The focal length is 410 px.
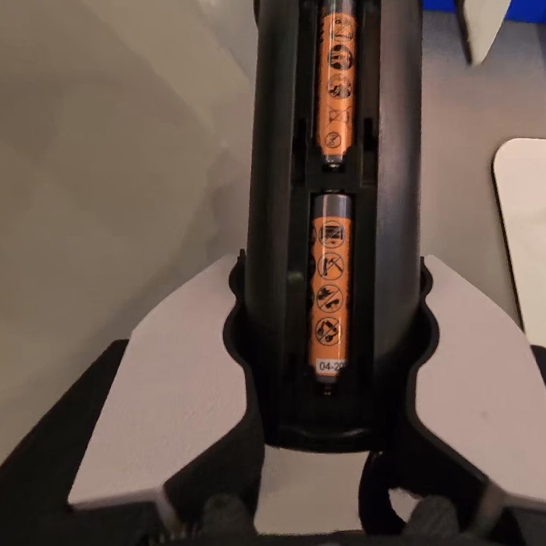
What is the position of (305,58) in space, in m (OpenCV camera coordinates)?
(0.009, -0.052, 0.100)

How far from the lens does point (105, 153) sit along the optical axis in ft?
0.878

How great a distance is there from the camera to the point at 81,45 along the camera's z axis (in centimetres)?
28.8

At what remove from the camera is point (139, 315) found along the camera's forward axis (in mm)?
241

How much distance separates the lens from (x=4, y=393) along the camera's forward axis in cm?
22.6

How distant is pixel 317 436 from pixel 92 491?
0.043m

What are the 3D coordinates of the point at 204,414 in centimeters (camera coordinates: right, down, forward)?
(-1.1, 2.6, 7.5)

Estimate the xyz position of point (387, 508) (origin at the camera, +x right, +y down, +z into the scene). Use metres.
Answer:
(0.030, 0.062, 0.100)

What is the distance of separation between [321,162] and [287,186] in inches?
0.40

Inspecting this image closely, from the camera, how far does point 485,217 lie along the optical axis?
0.273 meters

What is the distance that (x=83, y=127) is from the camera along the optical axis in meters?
0.271

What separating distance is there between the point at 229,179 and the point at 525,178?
0.702 feet

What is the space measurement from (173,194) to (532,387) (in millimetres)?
230

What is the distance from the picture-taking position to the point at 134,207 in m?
0.259

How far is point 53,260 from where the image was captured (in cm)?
24.7

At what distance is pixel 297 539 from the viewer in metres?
0.051
